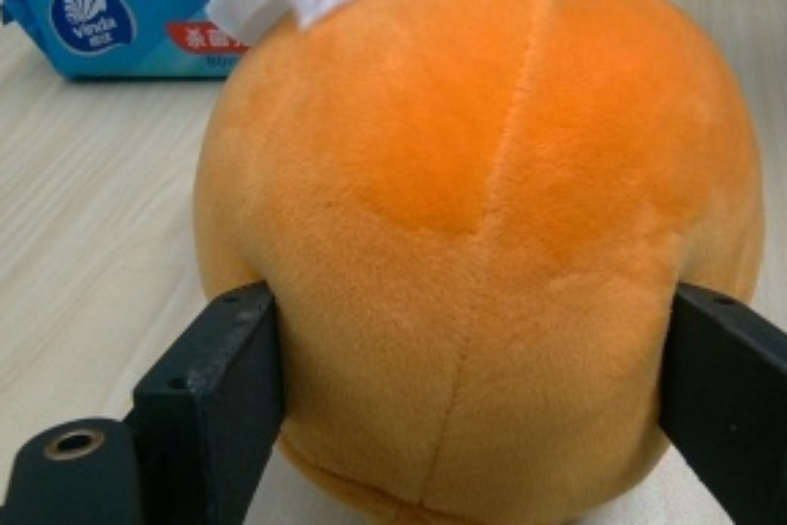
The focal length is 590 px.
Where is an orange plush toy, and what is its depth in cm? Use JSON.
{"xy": [477, 178], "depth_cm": 7.4}
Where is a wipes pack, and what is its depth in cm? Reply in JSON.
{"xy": [104, 9], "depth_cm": 24.0}
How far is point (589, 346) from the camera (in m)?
0.077
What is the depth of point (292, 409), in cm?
9.0
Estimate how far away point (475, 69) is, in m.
0.077
